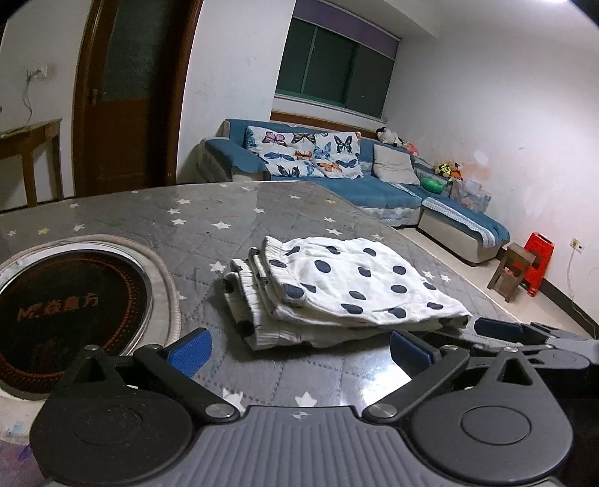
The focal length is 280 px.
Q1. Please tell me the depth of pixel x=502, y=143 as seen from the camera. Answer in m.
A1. 2.120

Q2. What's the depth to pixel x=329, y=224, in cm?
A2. 51.3

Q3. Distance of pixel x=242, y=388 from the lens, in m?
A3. 0.196

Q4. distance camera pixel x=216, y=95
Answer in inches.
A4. 69.9

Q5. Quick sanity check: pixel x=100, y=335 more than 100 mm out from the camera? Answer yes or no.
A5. Yes.

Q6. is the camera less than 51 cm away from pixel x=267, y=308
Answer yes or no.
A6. Yes.

